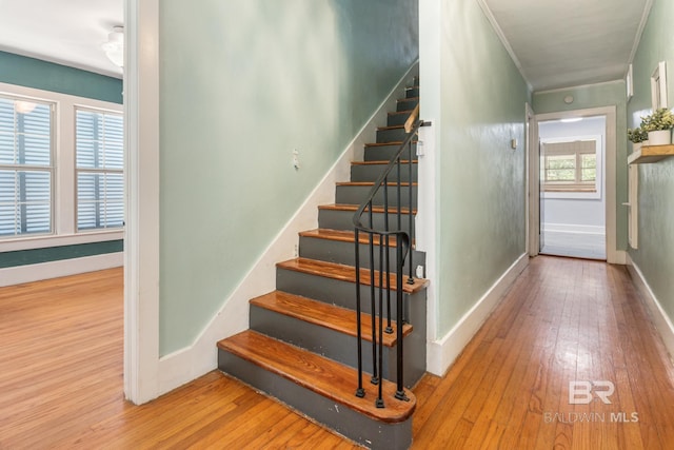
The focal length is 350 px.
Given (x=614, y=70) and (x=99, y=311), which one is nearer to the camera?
(x=99, y=311)

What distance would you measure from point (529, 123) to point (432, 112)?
13.2 ft

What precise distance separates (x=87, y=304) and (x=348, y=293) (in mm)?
2684

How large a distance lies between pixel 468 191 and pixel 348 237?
928 mm

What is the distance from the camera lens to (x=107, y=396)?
181 centimetres

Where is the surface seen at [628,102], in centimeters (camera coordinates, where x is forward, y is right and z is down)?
(454, 374, -157)

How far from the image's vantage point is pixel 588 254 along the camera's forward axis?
227 inches

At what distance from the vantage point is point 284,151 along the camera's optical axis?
2514mm

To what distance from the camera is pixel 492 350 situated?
2.36m

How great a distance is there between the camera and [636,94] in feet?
12.3

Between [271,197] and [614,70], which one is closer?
[271,197]

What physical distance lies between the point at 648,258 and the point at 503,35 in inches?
98.4

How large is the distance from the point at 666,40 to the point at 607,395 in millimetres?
2312

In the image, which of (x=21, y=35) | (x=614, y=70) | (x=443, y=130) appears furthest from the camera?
(x=614, y=70)

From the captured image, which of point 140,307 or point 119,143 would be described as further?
point 119,143

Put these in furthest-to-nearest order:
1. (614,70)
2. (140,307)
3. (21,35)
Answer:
(614,70) → (21,35) → (140,307)

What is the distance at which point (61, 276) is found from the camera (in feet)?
14.3

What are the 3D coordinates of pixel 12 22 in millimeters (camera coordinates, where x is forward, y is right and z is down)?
(3379, -3100, -1929)

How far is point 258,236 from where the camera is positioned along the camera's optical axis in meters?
2.34

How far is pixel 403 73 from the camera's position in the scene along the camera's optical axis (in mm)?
4188

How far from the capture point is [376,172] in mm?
3064

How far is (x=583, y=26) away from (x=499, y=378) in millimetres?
3297

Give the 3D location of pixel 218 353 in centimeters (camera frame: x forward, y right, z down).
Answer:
(206, -69, 75)
